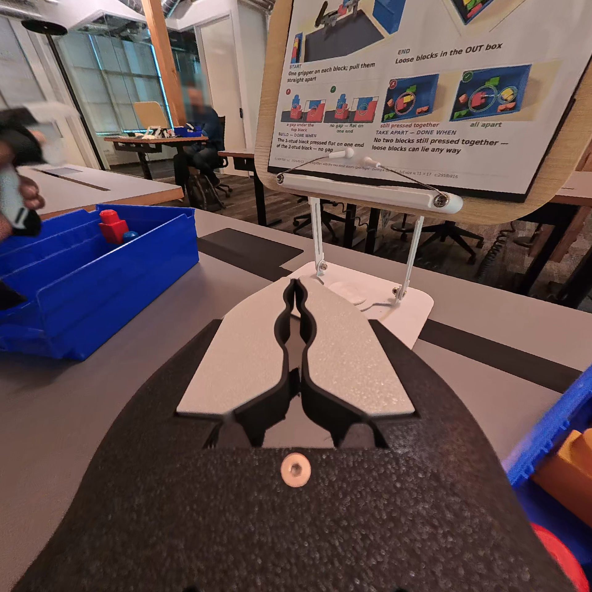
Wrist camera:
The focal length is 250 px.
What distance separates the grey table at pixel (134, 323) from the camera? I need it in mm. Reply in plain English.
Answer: From where the picture was taken, the grey table at pixel (134, 323) is about 344 mm away.
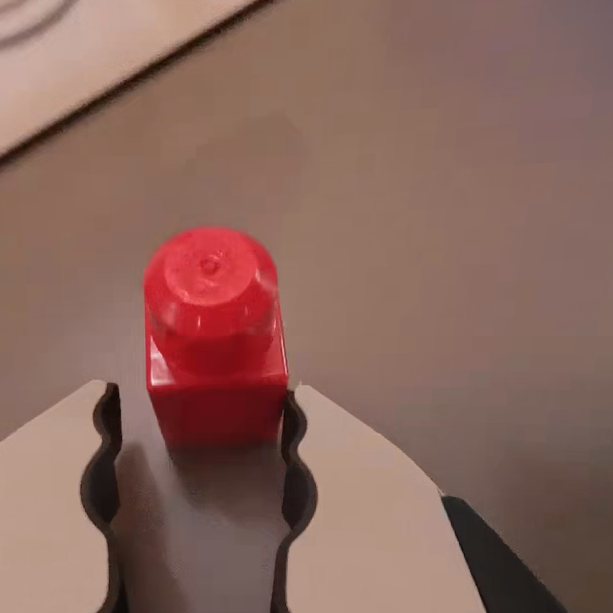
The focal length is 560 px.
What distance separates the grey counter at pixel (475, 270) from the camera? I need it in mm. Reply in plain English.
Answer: From where the picture was taken, the grey counter at pixel (475, 270) is about 190 mm away.
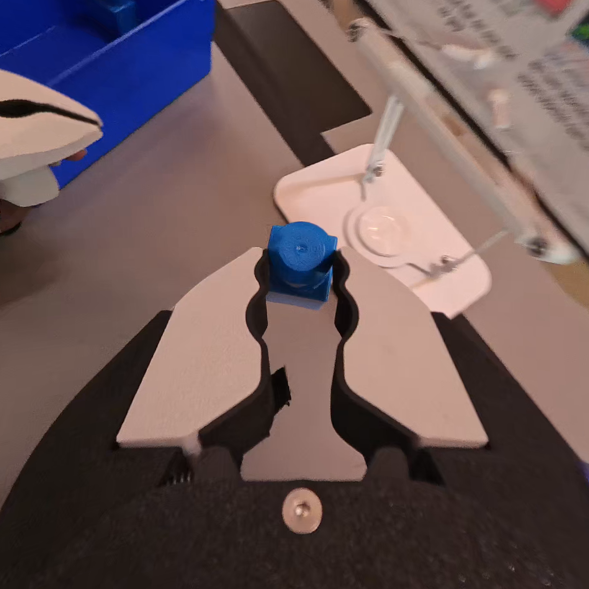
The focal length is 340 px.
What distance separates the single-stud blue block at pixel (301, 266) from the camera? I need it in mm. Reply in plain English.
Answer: From where the picture was taken, the single-stud blue block at pixel (301, 266) is about 131 mm away.
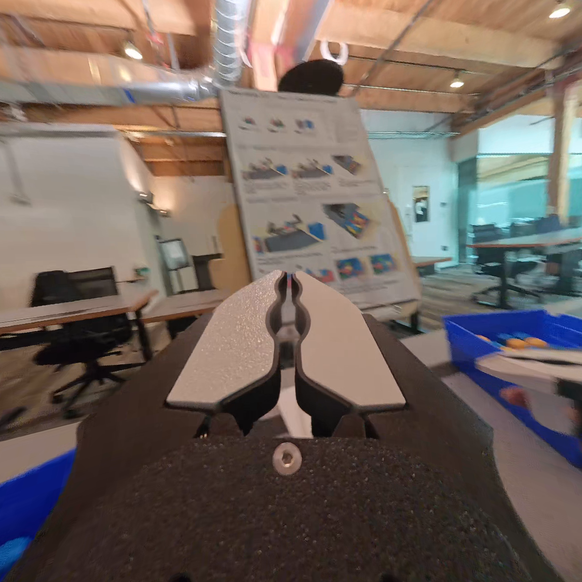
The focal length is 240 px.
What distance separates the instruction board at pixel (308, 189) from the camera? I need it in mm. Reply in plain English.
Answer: From where the picture was taken, the instruction board at pixel (308, 189) is about 436 mm away.
